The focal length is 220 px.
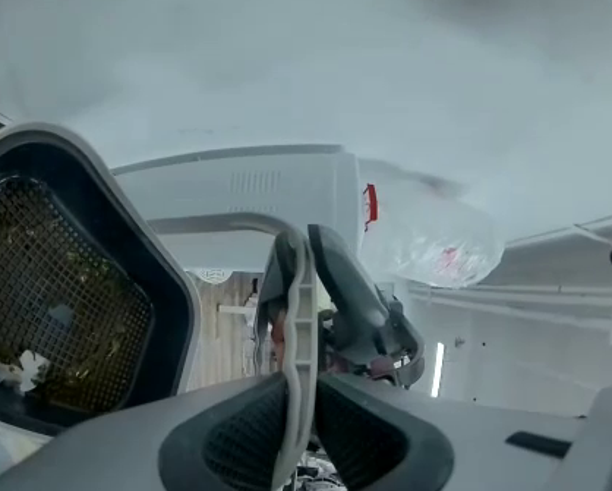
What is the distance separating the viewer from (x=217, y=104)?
0.367 m

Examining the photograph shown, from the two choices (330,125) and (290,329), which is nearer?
(290,329)

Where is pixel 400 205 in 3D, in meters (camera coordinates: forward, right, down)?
(0.547, 0.240, -0.104)

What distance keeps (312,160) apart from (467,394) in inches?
166.70

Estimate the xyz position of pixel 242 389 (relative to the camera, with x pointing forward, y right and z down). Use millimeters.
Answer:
(80, -27, 60)

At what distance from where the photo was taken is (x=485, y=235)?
0.568 meters

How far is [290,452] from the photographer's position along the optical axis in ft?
0.266

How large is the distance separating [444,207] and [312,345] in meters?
0.624

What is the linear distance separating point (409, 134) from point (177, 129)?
0.498 meters

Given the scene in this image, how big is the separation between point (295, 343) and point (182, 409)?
59 millimetres

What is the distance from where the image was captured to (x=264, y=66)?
0.290 m

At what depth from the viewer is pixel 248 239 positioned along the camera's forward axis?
18.63 inches

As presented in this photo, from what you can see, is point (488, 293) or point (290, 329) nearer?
point (290, 329)

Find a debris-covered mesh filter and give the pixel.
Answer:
(27, 285)

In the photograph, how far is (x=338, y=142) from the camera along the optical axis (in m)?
0.496

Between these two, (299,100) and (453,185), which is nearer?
(299,100)

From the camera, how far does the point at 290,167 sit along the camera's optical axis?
1.621 ft

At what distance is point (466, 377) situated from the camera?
279.1cm
